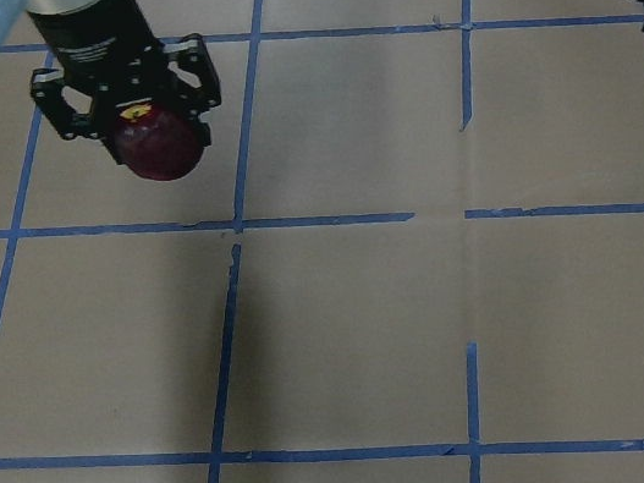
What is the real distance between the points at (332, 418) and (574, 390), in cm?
22.9
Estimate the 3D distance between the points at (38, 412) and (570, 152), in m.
0.591
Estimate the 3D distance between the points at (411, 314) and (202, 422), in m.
0.222
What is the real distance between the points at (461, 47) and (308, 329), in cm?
36.8
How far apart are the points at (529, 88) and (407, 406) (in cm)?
37.4
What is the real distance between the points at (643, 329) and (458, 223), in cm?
21.2
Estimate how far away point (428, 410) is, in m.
0.801
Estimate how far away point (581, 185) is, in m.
0.893
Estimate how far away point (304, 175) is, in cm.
91.3
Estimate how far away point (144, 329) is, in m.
0.853
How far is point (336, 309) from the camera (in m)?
0.848
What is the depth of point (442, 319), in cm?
83.8
